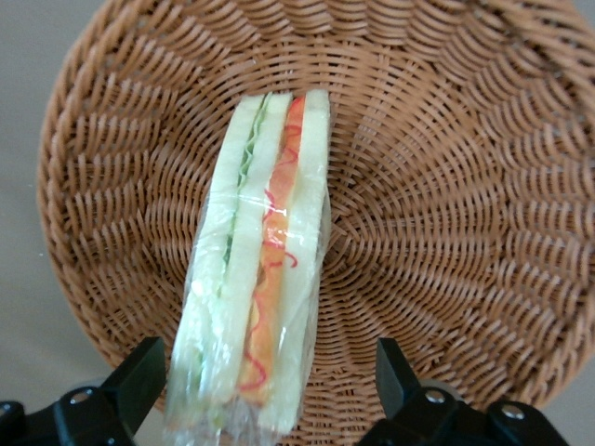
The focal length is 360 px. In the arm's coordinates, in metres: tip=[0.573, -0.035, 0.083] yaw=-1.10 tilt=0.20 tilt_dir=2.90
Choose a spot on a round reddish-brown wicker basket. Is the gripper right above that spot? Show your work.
Round reddish-brown wicker basket: pixel (447, 187)
Going straight down, the gripper lands at: (273, 343)
Error right in the picture ≈ 0.087 m
Error up in the picture ≈ 0.059 m
Picture right, in the arm's axes = (cos(yaw), sin(yaw)) = (cos(-1.10), sin(-1.10)) = (0.454, -0.891)
Picture up, in the arm's axes = (-sin(yaw), cos(yaw)) = (0.891, 0.454)
Move = error right · picture right + error up · picture up = 0.087 · (0.454, -0.891) + 0.059 · (0.891, 0.454) = (0.092, -0.051) m
New position = tip + move = (0.573, -0.035) + (0.092, -0.051) = (0.665, -0.086) m
Distance to move = √(0.092² + (-0.051)²) = 0.105 m
Lined up (within 0.02 m)? 0.105 ≥ 0.02, so no
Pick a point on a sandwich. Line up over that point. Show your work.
Sandwich: pixel (265, 279)
Going straight down, the gripper lands at: (273, 343)
Error right in the picture ≈ 0.001 m
Error up in the picture ≈ 0.040 m
Picture right, in the arm's axes = (cos(yaw), sin(yaw)) = (cos(-1.10), sin(-1.10)) = (0.454, -0.891)
Picture up, in the arm's axes = (-sin(yaw), cos(yaw)) = (0.891, 0.454)
Move = error right · picture right + error up · picture up = 0.001 · (0.454, -0.891) + 0.040 · (0.891, 0.454) = (0.036, 0.017) m
New position = tip + move = (0.573, -0.035) + (0.036, 0.017) = (0.609, -0.018) m
Distance to move = √(0.036² + 0.017²) = 0.040 m
Lined up to begin with (within 0.02 m)? 0.040 ≥ 0.02, so no
